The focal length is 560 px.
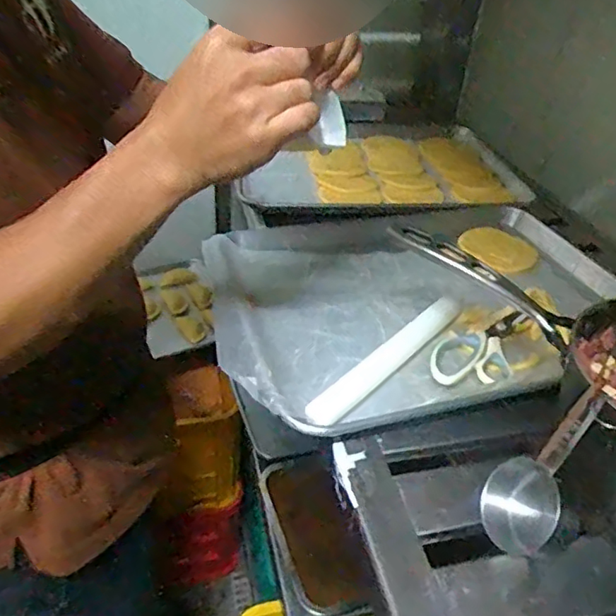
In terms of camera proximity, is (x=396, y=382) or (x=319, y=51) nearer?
(x=319, y=51)

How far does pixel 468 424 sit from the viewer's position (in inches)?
19.59

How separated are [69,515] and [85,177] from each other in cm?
36.9

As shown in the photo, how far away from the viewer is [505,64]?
0.954 metres

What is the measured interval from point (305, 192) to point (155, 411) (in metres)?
0.421

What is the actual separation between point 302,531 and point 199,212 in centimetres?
51.7

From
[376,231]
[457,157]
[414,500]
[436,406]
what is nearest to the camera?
[414,500]

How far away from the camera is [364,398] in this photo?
0.508m

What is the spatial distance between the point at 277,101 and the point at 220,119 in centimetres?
4.1

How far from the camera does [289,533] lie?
0.893 metres

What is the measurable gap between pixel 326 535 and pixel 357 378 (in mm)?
455

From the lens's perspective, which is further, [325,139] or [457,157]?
[457,157]

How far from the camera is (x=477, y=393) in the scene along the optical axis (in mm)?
505

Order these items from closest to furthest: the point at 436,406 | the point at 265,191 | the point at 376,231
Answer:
the point at 436,406 < the point at 376,231 < the point at 265,191

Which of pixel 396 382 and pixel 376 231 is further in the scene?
pixel 376 231

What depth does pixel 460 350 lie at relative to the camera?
0.593 meters

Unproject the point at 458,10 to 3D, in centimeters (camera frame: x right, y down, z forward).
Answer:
(30.3, -59.8, 113.2)

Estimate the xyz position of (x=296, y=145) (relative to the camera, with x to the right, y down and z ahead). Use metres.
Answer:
(-0.009, -0.127, 0.439)

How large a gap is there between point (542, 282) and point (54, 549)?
2.095 ft

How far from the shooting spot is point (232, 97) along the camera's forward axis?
0.366 m

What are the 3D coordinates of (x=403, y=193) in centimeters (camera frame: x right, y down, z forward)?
(16.7, -19.8, 98.1)

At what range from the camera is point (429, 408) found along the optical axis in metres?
0.488

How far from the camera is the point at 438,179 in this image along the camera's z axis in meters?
0.958
